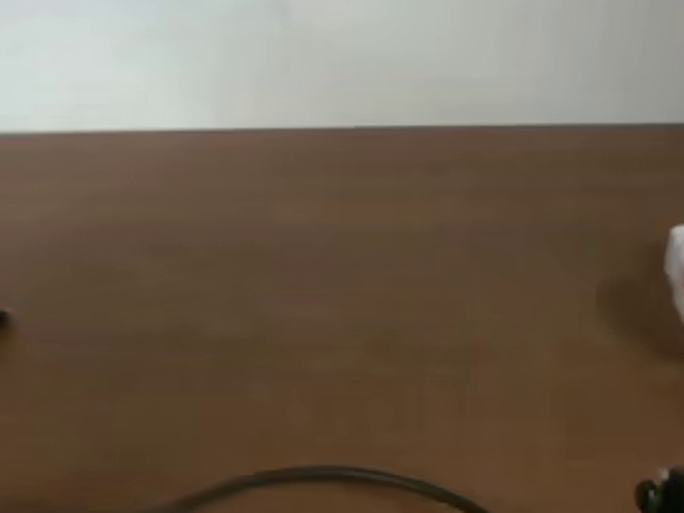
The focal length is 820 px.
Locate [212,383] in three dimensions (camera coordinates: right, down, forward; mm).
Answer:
(-61, 59, 380)

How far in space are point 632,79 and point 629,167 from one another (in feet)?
0.273

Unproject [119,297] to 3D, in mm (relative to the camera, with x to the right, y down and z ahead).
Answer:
(-122, 23, 440)

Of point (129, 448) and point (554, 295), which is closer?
point (129, 448)

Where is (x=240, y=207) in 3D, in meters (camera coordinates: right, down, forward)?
(-0.067, -0.032, 0.524)

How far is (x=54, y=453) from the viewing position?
343mm

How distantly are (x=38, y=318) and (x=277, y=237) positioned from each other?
0.146 meters

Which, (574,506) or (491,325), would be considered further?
(491,325)

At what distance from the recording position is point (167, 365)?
0.391m

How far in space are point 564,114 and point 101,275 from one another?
36.0 centimetres

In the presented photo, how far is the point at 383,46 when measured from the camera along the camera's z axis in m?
0.596

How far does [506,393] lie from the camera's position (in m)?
0.371

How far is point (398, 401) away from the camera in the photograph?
1.209 feet

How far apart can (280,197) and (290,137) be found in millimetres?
95

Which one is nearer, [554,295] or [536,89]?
[554,295]

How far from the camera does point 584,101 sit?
2.006 feet

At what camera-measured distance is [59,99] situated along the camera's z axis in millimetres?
630

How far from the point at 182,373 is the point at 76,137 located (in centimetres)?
31.9

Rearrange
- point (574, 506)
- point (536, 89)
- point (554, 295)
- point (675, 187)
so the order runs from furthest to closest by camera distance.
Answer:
point (536, 89) > point (675, 187) > point (554, 295) > point (574, 506)

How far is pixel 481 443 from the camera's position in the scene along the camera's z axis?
13.62 inches

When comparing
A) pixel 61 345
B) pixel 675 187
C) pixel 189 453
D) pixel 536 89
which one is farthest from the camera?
pixel 536 89

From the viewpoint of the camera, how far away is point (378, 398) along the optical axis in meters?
0.370

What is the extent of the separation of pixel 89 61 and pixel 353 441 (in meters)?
0.402
